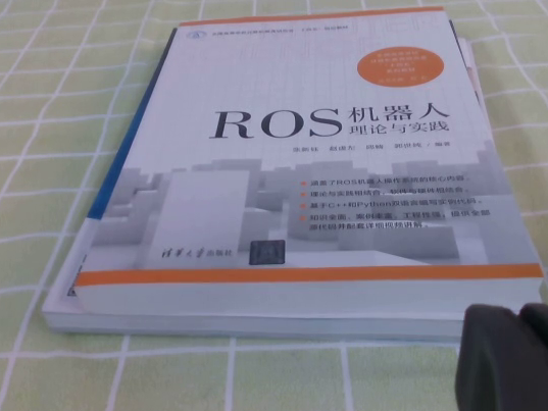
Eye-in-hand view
1. depth of pixel x=385, y=166
[centimeters]
30.3
2. depth of pixel x=57, y=58
[centimeters]
51.2
3. depth of pixel x=3, y=233
[centimeters]
35.6
